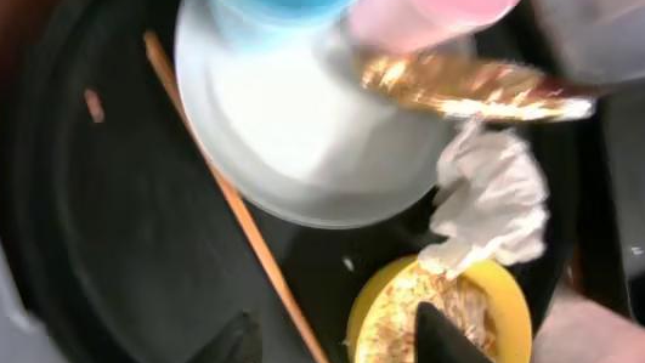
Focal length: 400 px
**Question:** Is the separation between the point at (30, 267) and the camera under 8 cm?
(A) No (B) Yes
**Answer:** (A)

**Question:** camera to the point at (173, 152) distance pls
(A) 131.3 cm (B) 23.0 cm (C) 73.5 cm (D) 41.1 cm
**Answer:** (B)

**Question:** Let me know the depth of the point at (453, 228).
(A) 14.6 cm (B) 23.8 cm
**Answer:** (B)

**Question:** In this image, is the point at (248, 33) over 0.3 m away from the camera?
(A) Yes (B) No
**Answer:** (B)

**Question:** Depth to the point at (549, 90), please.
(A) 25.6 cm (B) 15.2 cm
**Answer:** (A)

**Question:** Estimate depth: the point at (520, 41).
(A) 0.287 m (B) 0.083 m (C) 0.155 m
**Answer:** (A)

